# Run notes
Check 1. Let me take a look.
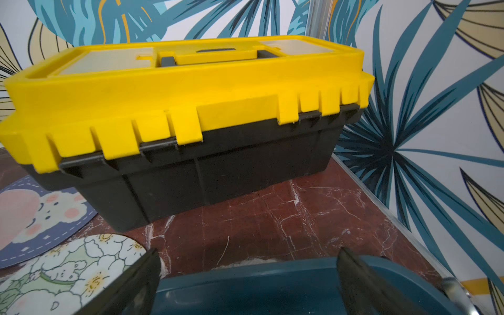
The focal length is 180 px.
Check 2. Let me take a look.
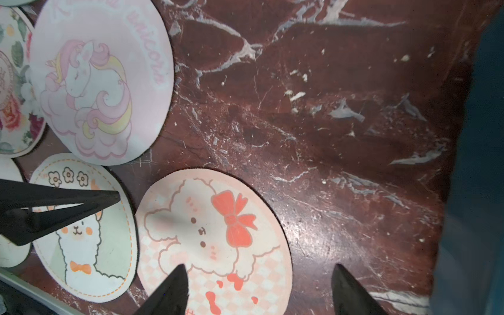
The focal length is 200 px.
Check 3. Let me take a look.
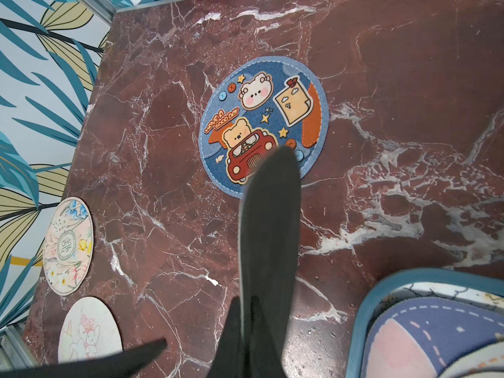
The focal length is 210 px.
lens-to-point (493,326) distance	16.9 centimeters
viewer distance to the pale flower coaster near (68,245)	41.5 centimeters
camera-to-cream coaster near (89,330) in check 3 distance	36.1 centimeters
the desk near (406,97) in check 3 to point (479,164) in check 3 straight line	8.4 centimeters
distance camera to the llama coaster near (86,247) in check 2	24.8 centimeters
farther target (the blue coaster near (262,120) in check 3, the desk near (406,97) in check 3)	The blue coaster
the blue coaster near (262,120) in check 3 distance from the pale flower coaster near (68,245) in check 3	45.1 centimeters
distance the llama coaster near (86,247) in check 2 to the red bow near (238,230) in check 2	20.1 centimeters
